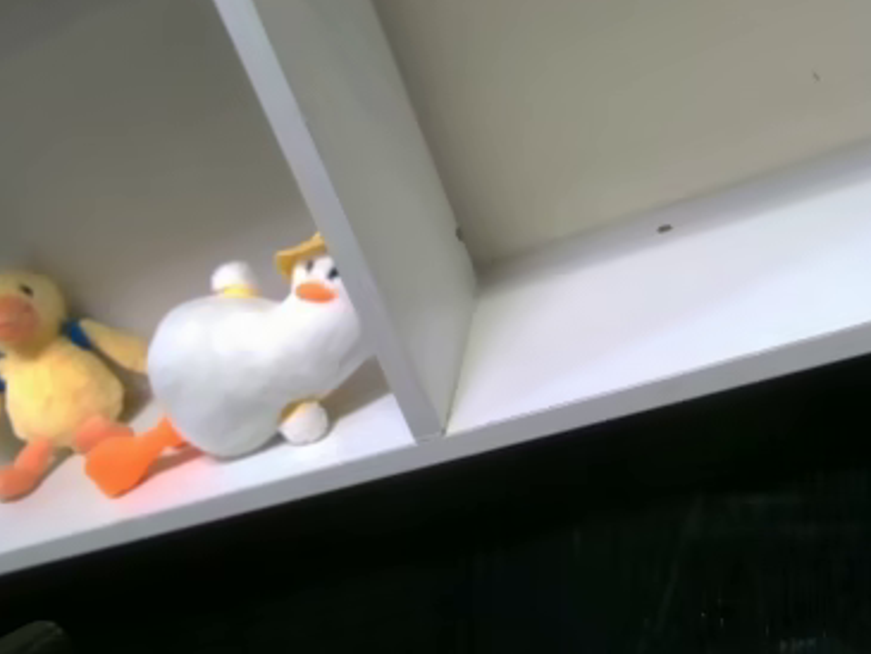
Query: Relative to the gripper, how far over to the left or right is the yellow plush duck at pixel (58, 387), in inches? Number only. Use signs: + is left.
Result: 9.1
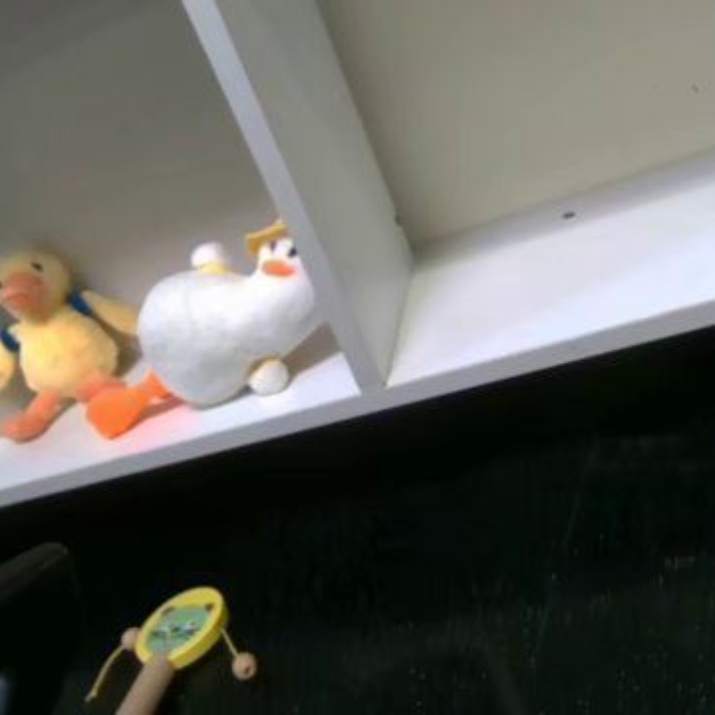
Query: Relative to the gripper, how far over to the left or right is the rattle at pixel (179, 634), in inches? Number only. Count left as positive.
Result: 4.5
